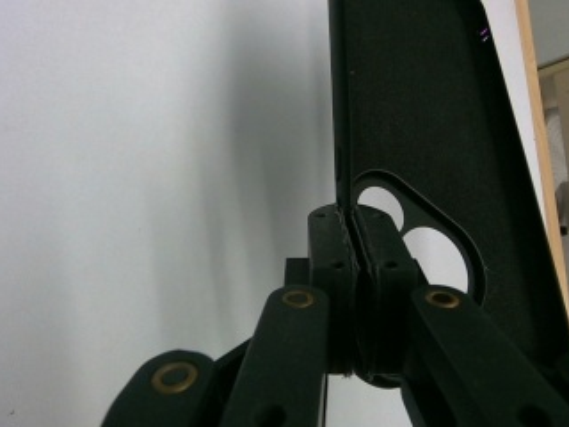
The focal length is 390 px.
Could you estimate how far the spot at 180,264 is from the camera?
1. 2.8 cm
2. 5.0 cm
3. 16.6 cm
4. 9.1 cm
3.
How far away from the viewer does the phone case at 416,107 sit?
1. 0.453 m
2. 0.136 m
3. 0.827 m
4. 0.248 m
2.
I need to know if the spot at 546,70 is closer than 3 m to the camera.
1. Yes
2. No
1.
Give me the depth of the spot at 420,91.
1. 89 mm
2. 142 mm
2.
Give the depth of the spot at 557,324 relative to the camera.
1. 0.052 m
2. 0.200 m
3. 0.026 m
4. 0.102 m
4.
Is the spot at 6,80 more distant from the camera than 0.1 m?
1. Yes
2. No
1.
